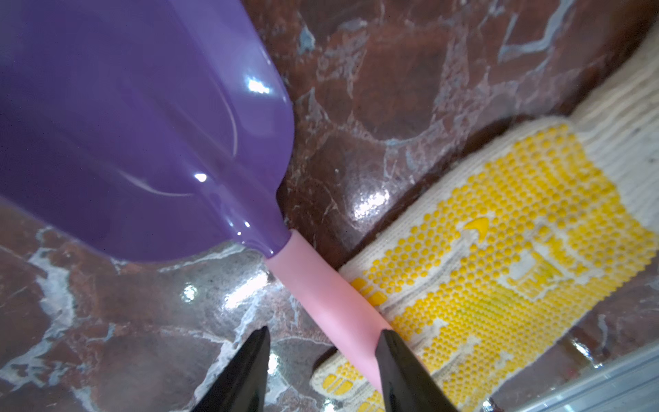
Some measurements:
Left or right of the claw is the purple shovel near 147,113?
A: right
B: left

B: left

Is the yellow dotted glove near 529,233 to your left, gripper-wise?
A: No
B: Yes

A: No

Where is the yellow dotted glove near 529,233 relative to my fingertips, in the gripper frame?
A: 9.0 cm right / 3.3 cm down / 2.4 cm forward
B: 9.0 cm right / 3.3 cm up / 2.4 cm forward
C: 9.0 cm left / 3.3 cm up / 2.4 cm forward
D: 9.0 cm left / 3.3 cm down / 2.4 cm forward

B: 9.0 cm right / 3.3 cm up / 2.4 cm forward

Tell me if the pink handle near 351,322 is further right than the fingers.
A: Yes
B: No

A: Yes

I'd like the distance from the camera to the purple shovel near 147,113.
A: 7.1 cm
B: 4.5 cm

A: 7.1 cm

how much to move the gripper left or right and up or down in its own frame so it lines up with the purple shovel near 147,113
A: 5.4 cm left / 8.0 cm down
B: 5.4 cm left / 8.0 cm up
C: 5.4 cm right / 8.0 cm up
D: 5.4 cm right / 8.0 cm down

B: 5.4 cm left / 8.0 cm up

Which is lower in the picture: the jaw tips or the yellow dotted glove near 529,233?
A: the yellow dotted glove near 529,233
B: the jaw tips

B: the jaw tips

